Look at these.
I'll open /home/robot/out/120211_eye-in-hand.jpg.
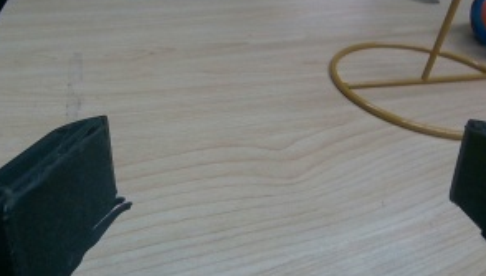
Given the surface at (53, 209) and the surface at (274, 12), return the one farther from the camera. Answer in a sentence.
The surface at (274, 12) lies farther out.
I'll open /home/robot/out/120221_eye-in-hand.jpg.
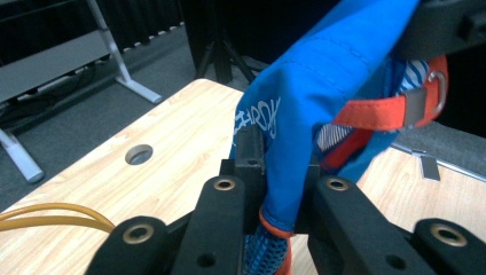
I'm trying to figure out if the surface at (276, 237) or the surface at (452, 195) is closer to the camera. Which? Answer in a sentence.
Pretty sure it's the surface at (276, 237).
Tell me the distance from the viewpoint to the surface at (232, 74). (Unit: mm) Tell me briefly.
Maybe 1746 millimetres.
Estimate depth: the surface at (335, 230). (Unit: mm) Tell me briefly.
Somewhere near 60 millimetres.
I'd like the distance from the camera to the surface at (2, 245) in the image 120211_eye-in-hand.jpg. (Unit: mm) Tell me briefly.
Maybe 56 millimetres.
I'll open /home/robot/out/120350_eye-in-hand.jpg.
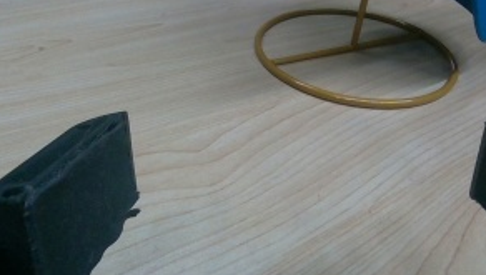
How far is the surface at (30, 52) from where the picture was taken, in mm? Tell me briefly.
271 millimetres.
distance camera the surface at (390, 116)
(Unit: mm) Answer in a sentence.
The surface at (390, 116) sits about 220 millimetres away.
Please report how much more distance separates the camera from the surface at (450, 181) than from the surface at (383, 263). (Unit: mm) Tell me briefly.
Looks like 34 millimetres.
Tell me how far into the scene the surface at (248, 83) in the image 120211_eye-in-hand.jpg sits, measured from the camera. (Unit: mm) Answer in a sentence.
It's roughly 286 millimetres from the lens.
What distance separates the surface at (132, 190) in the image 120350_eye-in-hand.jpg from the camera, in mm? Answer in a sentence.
I'd estimate 93 millimetres.
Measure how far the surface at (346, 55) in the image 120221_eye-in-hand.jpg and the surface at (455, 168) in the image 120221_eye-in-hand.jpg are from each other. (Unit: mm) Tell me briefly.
About 415 millimetres.
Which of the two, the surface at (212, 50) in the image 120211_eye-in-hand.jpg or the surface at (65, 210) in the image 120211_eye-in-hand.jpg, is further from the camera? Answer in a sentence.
The surface at (212, 50) in the image 120211_eye-in-hand.jpg is the more distant one.
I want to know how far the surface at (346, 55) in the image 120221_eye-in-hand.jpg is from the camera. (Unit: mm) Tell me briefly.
Maybe 86 millimetres.
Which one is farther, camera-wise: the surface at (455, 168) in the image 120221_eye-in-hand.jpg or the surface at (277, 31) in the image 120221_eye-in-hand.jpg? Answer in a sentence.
The surface at (277, 31) in the image 120221_eye-in-hand.jpg is farther.
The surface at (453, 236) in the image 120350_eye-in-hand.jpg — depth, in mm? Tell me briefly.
154 millimetres from the camera.
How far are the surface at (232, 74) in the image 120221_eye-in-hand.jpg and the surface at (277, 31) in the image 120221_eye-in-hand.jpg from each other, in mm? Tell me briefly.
About 459 millimetres apart.
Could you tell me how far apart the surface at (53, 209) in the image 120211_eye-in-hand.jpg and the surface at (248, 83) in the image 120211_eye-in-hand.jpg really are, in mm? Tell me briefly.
Straight line: 230 millimetres.
